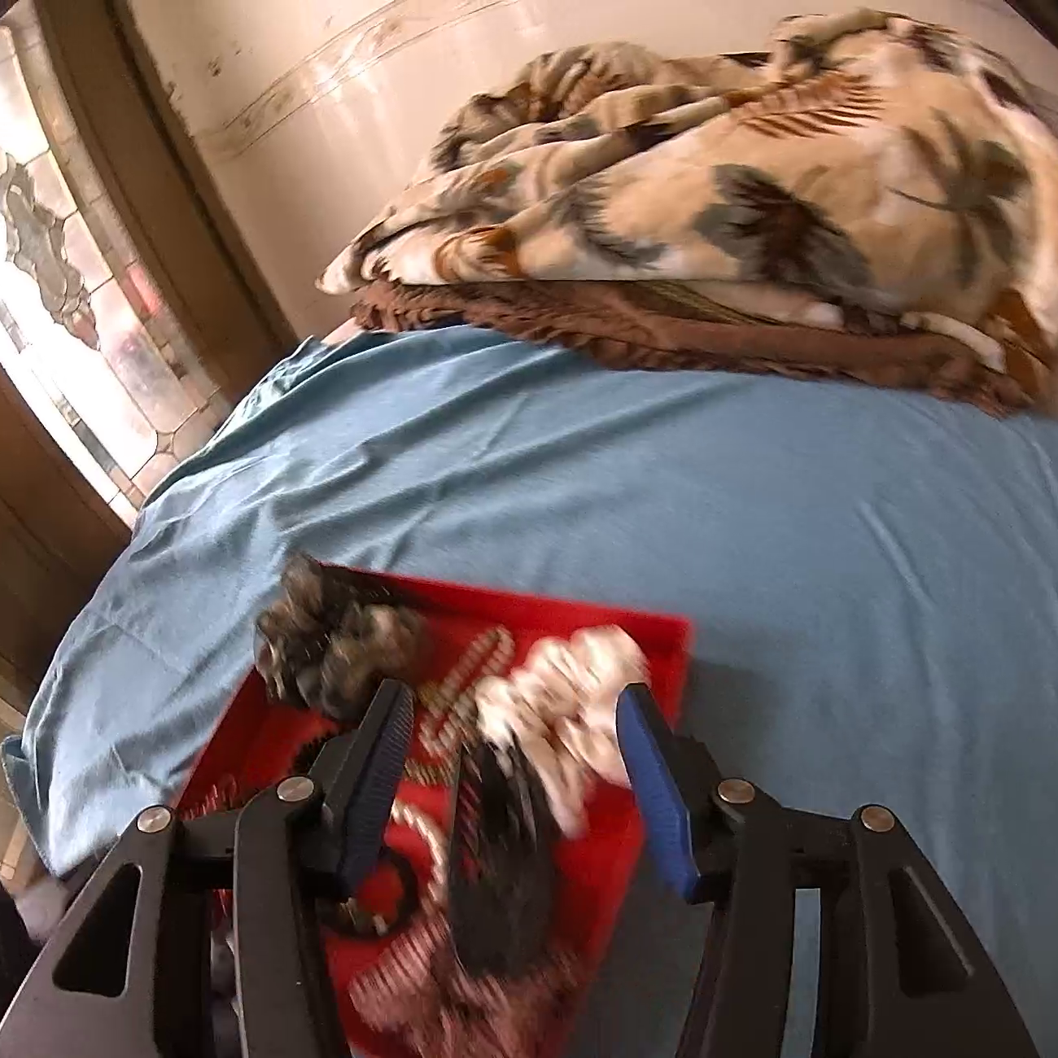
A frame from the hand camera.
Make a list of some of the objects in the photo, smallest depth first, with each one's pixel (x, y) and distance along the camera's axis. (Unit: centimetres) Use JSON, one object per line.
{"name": "black hair tie", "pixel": [347, 918], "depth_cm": 18.0}
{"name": "white scrunchie", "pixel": [559, 708], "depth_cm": 21.5}
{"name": "brown scrunchie", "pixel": [325, 645], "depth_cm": 25.5}
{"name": "red tray", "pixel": [255, 742], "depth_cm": 26.5}
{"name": "brown blanket", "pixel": [619, 325], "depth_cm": 43.2}

